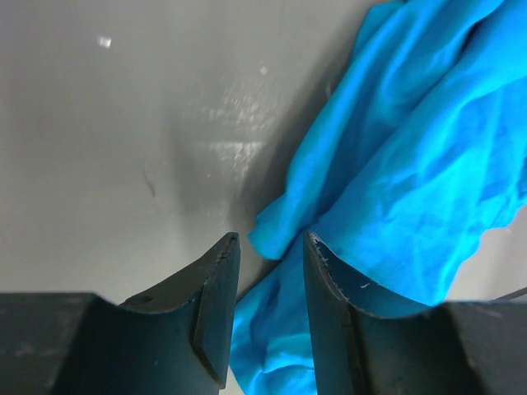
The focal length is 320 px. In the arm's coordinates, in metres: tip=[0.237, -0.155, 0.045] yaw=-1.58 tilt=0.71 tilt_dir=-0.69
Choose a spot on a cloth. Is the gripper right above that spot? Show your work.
Cloth: at (407, 168)
Going straight down, the gripper lands at: (242, 215)
Offset right in the picture ≈ 0.055 m
Offset up in the picture ≈ 0.033 m
Picture right, in the arm's axes = (cos(yaw), sin(yaw)) = (cos(-1.58), sin(-1.58)) = (-0.009, -1.000)
Picture up, in the arm's axes = (-sin(yaw), cos(yaw)) = (1.000, -0.009)
Move = offset right · picture right + offset up · picture up = 0.055 · (-0.009, -1.000) + 0.033 · (1.000, -0.009) = (0.033, -0.055) m
Goal = tip + move = (0.237, -0.155) + (0.033, -0.055) = (0.270, -0.210) m
Length of the move = √(0.033² + (-0.055)²) = 0.064 m
Lined up (within 0.02 m)? 0.064 ≥ 0.02, so no
